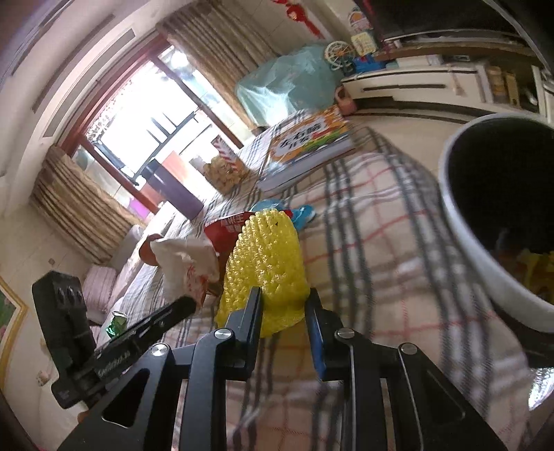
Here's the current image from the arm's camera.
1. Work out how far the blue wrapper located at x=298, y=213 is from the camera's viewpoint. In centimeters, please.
Roughly 22.2 cm.
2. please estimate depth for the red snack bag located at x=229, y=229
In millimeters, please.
Roughly 185 mm.
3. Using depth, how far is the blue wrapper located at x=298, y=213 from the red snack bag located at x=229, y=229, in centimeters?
Roughly 7.6 cm.
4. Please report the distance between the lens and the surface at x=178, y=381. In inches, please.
Roughly 2.4 in.
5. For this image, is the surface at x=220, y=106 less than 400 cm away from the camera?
Yes.
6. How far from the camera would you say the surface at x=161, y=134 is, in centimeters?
Roughly 305.3 cm.
